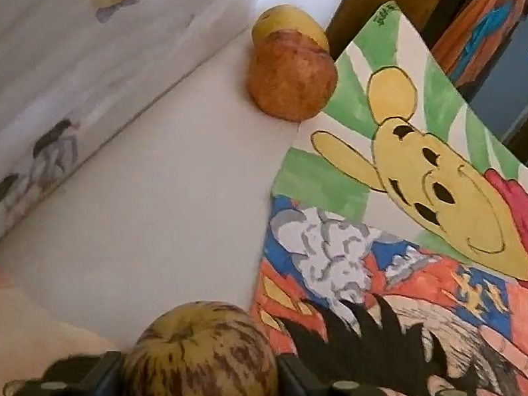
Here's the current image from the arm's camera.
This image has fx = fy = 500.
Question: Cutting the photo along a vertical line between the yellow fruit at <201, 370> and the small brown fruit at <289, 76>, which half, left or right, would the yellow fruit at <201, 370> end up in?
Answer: Left

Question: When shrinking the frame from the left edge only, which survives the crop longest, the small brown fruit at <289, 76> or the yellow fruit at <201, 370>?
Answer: The small brown fruit

